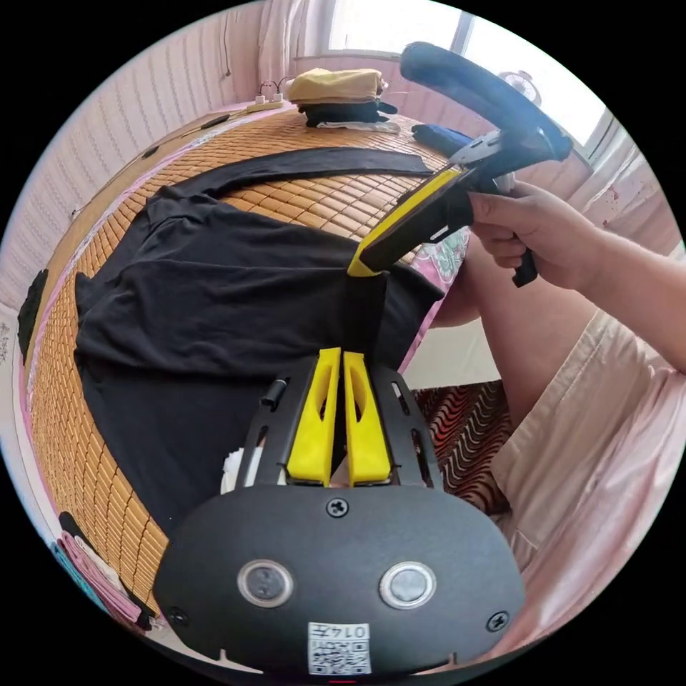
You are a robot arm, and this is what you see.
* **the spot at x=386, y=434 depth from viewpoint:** 0.072 m
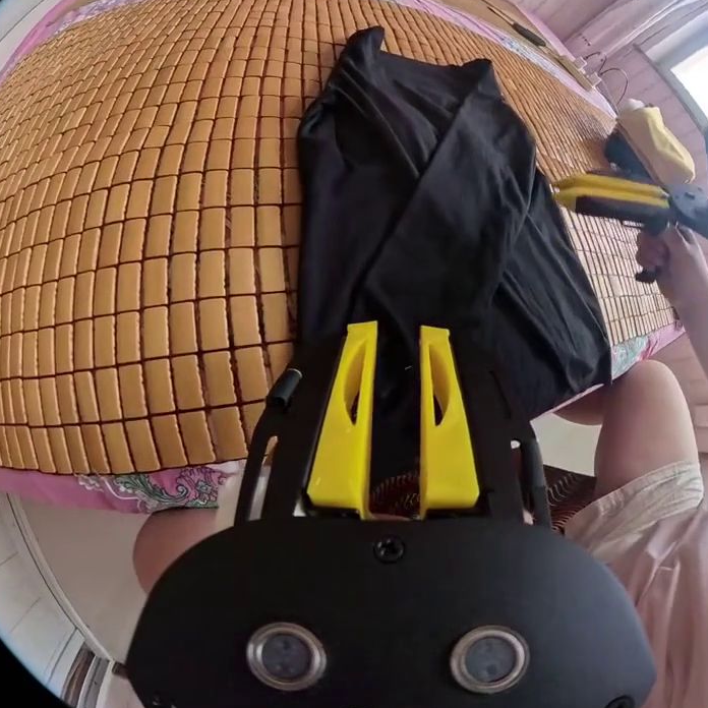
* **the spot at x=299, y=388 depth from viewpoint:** 0.092 m
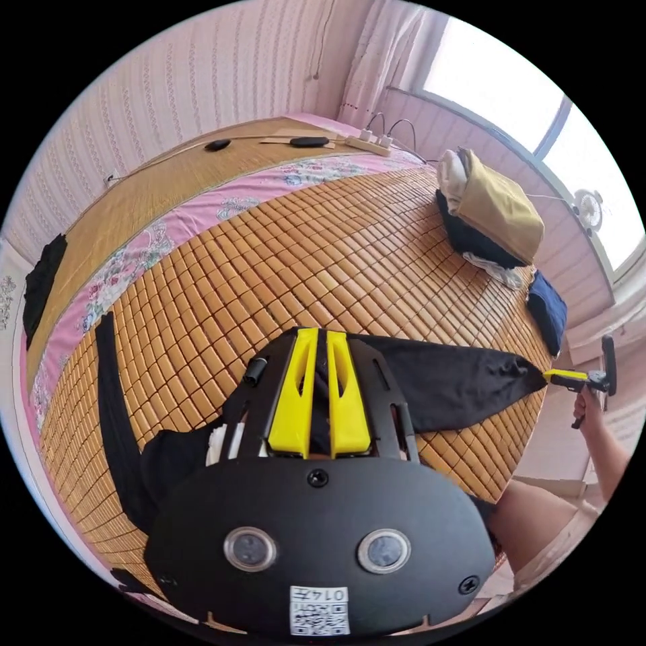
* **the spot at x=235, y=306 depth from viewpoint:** 0.255 m
